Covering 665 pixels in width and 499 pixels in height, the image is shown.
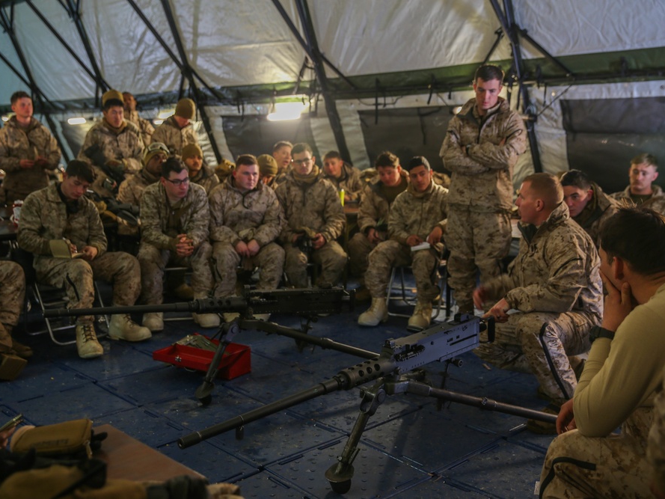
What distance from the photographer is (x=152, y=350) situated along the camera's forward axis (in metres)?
5.35

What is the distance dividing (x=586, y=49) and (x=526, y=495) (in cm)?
539

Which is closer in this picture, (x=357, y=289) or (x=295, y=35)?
(x=357, y=289)

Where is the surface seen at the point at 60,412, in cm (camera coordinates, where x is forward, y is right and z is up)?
(406, -169, -101)

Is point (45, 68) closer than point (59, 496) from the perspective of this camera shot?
No

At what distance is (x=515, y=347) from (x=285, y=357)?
184cm

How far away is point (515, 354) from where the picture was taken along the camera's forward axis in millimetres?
4393

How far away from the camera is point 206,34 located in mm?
9983

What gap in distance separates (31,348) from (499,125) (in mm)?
4295

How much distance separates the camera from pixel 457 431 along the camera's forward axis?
3.79m

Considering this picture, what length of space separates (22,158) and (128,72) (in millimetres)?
3568

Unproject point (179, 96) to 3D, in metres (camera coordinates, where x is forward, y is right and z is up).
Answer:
(10.91, -2.55, 2.56)

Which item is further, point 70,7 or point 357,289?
point 70,7

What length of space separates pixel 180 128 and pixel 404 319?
13.5ft

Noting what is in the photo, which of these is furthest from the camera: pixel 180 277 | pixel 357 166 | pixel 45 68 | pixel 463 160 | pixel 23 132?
pixel 45 68

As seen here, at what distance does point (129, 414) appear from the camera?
4.05 meters

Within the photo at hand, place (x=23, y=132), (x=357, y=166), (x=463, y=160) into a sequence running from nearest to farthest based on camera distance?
(x=463, y=160) < (x=23, y=132) < (x=357, y=166)

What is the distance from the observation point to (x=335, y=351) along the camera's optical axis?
17.3 feet

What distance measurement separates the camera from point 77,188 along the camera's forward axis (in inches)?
218

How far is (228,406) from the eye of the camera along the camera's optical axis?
4.20m

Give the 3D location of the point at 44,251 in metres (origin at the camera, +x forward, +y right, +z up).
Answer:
(5.43, -2.39, -0.02)

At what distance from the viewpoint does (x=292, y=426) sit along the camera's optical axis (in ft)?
12.7

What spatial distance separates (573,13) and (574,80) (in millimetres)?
742
